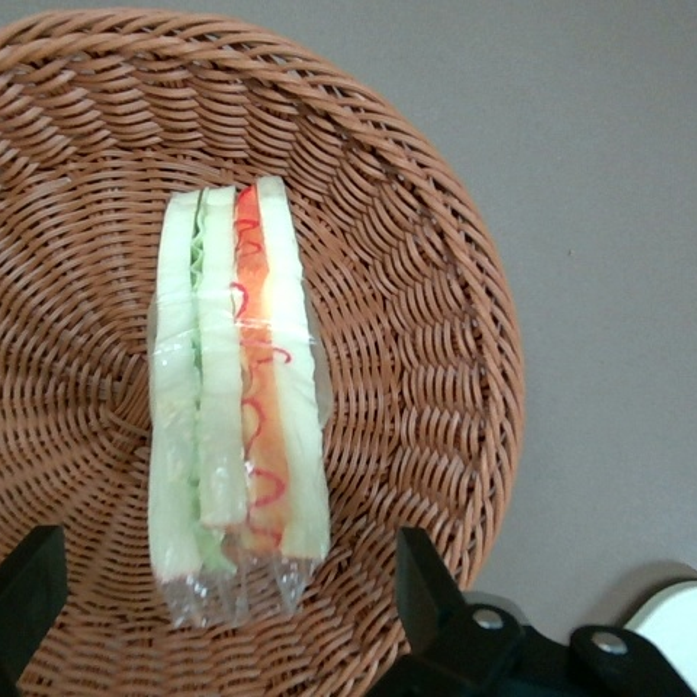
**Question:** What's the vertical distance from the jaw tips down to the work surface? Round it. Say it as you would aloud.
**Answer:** Eleven centimetres

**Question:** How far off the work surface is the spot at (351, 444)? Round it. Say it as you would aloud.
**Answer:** Two centimetres

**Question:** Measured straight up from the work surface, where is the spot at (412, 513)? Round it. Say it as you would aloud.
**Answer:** Three centimetres

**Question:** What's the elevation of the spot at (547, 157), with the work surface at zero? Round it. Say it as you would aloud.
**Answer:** Zero centimetres

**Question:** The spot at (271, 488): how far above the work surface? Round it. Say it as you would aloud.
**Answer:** Twelve centimetres

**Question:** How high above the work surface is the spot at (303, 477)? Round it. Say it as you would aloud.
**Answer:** Twelve centimetres

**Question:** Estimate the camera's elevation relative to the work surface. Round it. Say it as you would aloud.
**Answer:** Twenty-six centimetres

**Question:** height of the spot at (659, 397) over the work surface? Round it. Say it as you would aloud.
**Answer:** Zero centimetres

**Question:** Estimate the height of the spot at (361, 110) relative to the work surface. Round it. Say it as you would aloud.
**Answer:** Six centimetres

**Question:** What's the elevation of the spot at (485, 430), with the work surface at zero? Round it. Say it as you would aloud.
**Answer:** Six centimetres

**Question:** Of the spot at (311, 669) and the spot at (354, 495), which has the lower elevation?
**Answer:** The spot at (354, 495)

